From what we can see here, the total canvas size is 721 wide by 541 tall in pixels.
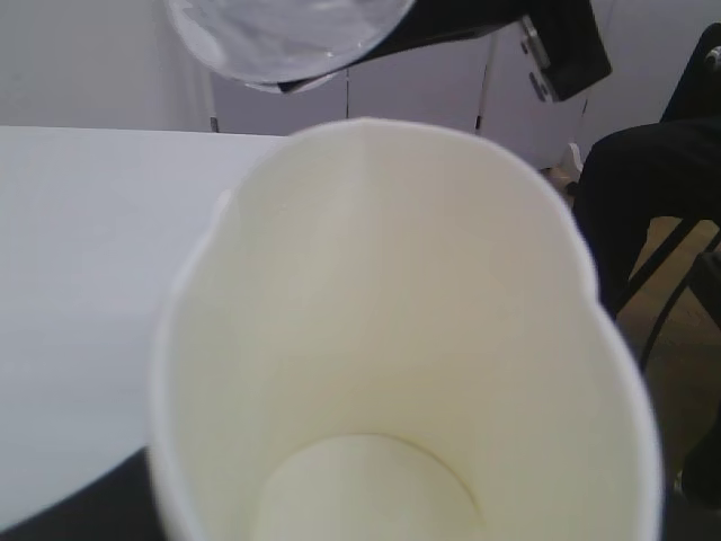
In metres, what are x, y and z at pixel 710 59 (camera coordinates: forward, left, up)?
(0.999, -0.625, 0.345)

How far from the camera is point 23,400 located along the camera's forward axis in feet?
0.878

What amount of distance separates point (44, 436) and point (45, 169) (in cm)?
28.1

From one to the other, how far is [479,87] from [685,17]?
0.661 meters

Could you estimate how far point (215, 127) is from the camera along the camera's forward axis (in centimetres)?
154.9

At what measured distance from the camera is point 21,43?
79.8cm

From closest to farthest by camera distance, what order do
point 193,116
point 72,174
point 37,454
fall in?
point 37,454 → point 72,174 → point 193,116

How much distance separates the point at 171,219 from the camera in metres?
0.402

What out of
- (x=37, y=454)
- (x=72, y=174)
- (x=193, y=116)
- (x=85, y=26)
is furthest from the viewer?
(x=193, y=116)

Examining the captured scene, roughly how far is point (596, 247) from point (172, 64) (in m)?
0.992

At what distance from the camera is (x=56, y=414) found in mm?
262

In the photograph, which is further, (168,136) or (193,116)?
(193,116)

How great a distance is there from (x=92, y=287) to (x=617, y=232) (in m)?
0.988

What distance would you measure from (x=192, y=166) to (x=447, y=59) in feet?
4.212

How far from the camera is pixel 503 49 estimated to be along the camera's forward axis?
1615mm

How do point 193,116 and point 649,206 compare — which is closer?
point 649,206

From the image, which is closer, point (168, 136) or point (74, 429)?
point (74, 429)

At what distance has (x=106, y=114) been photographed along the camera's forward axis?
101.9 centimetres

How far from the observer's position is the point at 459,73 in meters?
1.628

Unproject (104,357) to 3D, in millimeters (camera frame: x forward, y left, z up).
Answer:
(291, 134, -55)

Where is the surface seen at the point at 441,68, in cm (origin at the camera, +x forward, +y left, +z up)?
(160.8, -23.3, 53.2)

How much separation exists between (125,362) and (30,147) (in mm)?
302

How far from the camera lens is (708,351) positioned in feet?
4.485
